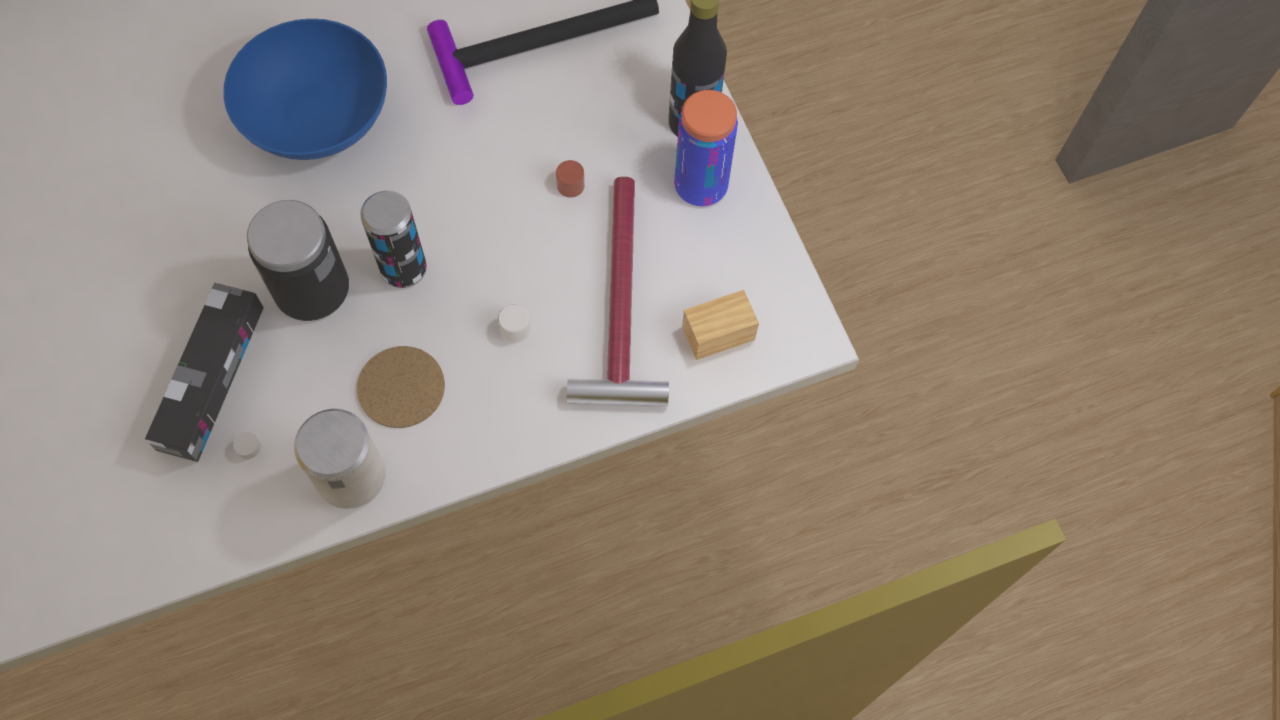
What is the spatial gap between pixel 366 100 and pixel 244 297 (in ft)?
0.968

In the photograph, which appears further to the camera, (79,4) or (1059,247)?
(1059,247)

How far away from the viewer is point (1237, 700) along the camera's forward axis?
7.249 feet

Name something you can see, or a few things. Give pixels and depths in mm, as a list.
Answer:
- cap (247,445): 1398 mm
- block (720,324): 1428 mm

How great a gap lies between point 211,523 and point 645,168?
0.631m

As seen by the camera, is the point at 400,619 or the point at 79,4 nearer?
the point at 79,4

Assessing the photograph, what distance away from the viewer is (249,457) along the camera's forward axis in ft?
4.601

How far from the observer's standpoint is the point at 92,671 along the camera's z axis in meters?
2.195

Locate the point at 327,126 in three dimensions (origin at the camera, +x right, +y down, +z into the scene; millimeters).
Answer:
(-372, -278, 1565)

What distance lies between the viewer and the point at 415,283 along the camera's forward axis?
1.484m

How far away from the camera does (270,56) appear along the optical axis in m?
1.569

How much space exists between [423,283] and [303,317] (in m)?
0.138

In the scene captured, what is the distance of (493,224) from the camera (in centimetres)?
152.2

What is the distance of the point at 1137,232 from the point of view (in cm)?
255.7

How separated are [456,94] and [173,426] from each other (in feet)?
1.660

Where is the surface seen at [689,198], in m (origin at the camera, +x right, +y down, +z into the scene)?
(0.057, -0.187, 1.520)

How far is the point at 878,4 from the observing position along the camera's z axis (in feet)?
9.055
